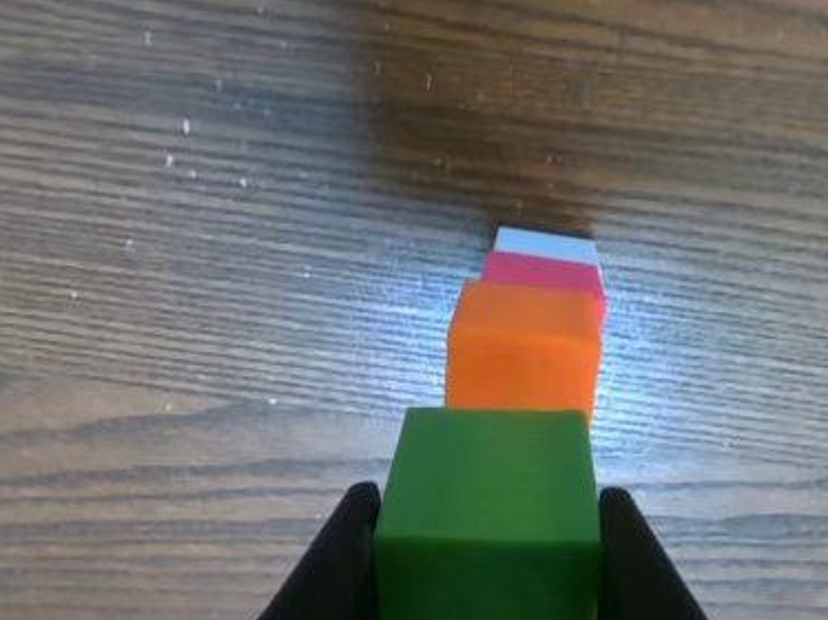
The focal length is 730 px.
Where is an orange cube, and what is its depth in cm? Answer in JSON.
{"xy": [525, 357], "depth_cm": 12.9}
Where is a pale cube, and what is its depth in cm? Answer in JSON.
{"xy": [543, 246], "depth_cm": 18.1}
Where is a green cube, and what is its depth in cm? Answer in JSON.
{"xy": [492, 563], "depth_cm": 8.2}
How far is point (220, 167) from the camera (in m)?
0.19
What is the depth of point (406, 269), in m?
0.20
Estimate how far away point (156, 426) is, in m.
0.22
